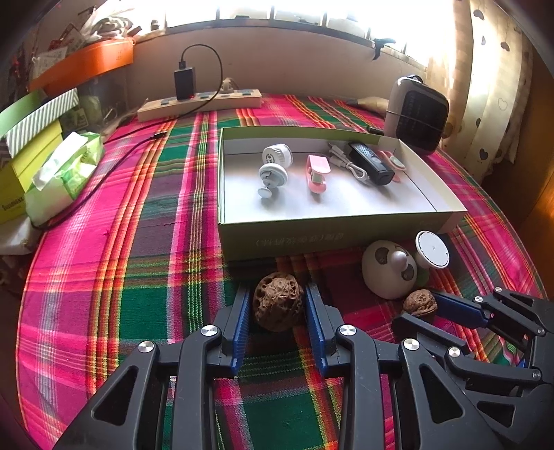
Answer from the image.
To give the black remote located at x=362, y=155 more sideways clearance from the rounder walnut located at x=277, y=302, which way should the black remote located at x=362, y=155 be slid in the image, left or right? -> Right.
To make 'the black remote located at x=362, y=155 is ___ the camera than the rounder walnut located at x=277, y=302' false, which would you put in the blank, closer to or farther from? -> Closer to.
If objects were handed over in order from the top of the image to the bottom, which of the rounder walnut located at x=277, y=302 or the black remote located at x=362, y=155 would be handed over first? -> The black remote.
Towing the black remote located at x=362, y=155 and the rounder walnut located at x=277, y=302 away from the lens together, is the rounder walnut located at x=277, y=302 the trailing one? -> Yes.
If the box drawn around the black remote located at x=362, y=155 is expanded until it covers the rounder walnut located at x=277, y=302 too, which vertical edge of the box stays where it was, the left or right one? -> Right.
